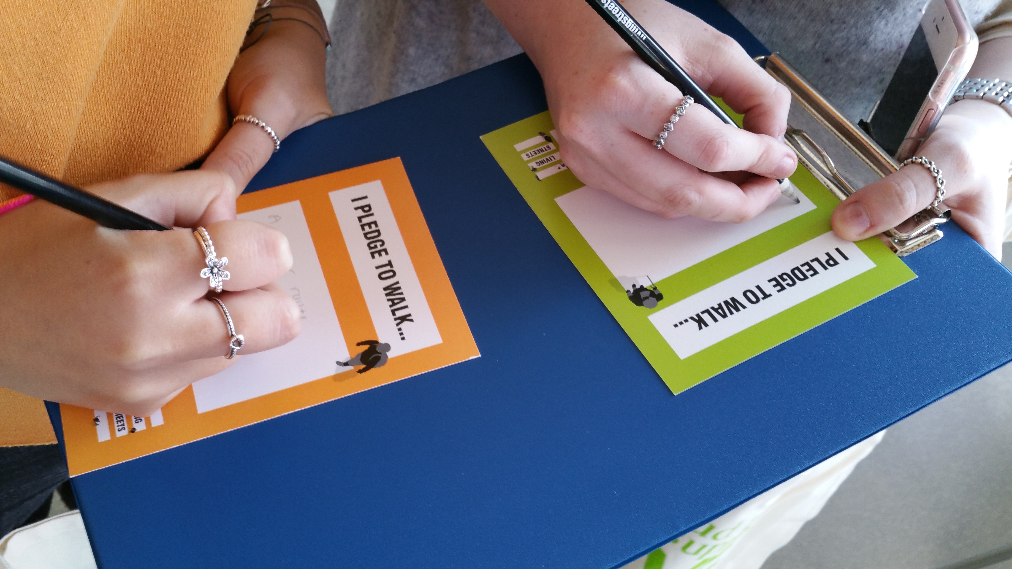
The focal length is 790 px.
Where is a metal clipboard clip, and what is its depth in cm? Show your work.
Position in the image: (856, 145)
Edges: (759, 57), (926, 245)
Size in the image = √((926 - 759)² + (245 - 57)²) = 251 px
Actual size ≈ 9.9 cm
Distance from the camera = focal length × actual size / size in the image = 790 × 9.9 / 251 = 31.2 cm
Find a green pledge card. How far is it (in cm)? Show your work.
Position in the image: (698, 262)
Edges: (486, 145), (902, 284)
Size in the image = √((902 - 486)² + (284 - 145)²) = 439 px
Actual size ≈ 16.0 cm
Distance from the camera = focal length × actual size / size in the image = 790 × 16.0 / 439 = 28.8 cm
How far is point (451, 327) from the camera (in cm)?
27.6
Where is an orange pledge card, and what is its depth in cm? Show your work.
Position in the image: (342, 316)
Edges: (72, 473), (426, 233)
Size in the image = √((426 - 72)² + (473 - 233)²) = 428 px
Actual size ≈ 15.2 cm
Distance from the camera = focal length × actual size / size in the image = 790 × 15.2 / 428 = 28.1 cm
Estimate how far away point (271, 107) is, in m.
0.31
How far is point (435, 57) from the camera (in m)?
0.44
